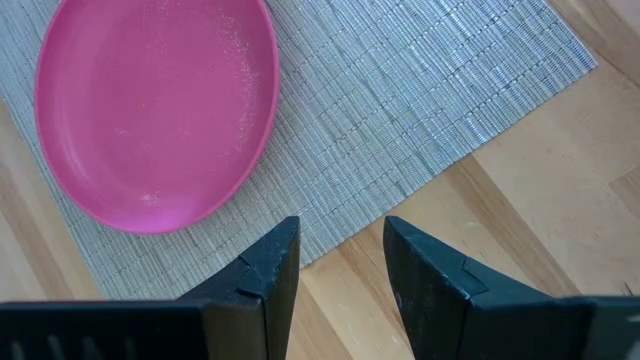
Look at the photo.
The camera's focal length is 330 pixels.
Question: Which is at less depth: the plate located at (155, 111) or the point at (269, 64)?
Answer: The point at (269, 64).

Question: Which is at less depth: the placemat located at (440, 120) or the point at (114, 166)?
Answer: The placemat located at (440, 120).

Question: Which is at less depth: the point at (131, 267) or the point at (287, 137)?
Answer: The point at (287, 137).

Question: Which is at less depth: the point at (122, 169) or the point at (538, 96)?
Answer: The point at (538, 96).

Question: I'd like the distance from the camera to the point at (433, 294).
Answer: 7.3 centimeters.

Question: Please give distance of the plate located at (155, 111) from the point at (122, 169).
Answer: 5.1 centimeters.

